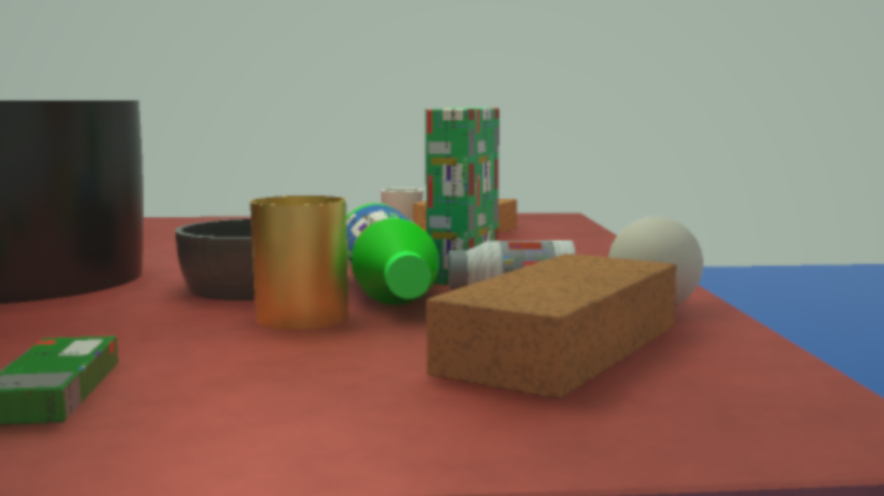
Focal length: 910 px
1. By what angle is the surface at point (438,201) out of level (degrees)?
90
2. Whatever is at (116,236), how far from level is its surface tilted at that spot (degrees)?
86
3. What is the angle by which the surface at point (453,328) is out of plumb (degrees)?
0
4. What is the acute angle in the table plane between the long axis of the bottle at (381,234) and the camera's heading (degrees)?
12
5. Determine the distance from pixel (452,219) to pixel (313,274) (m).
0.163
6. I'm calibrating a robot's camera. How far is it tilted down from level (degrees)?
9
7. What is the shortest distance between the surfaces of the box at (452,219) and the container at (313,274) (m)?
0.109
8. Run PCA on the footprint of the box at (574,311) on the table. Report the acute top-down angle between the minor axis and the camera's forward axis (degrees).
57
